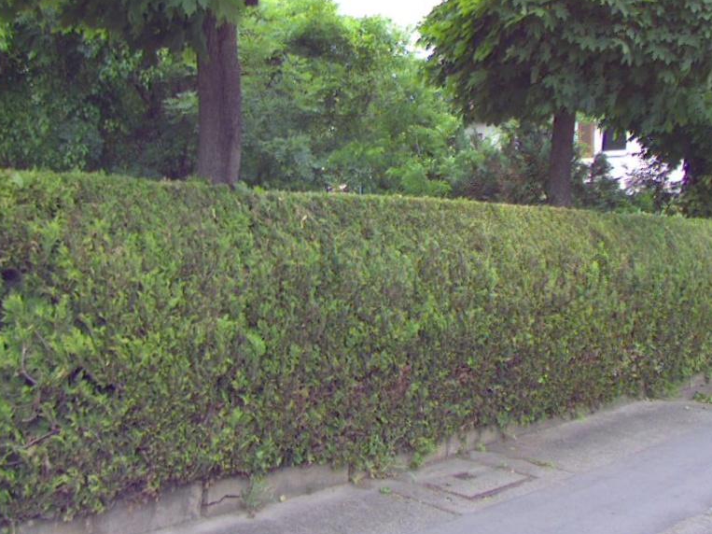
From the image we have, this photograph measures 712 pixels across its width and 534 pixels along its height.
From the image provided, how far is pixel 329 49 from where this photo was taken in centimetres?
1281

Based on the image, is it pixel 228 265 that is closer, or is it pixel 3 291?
pixel 3 291

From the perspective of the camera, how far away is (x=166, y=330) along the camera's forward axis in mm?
4006

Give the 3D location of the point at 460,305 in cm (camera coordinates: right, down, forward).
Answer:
(62, 23, 602)

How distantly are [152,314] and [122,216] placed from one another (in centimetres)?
43

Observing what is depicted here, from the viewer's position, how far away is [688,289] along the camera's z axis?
365 inches

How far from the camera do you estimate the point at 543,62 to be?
7.70 metres

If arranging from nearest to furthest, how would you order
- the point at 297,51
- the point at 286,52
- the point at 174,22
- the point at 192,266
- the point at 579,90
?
1. the point at 192,266
2. the point at 174,22
3. the point at 579,90
4. the point at 286,52
5. the point at 297,51

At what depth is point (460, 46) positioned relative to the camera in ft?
25.5

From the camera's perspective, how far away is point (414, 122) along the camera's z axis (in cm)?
1291

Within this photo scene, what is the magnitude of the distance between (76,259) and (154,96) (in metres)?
9.98

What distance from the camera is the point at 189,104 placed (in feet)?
37.8

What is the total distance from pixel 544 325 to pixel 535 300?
259 mm

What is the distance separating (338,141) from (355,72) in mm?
991

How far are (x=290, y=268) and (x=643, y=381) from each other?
5.09 m

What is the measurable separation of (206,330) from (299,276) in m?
0.74

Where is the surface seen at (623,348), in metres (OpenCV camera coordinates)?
(2.10, 0.63, 8.14)

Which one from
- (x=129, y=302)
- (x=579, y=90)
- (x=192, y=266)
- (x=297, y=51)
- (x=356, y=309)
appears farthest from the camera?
(x=297, y=51)

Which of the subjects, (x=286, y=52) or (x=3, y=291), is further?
(x=286, y=52)

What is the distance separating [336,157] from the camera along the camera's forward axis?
12367 mm

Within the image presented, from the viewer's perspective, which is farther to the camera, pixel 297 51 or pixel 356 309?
pixel 297 51

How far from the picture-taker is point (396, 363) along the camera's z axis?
557 cm

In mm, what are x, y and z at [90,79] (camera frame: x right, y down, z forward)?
(-3627, -2482, 12297)
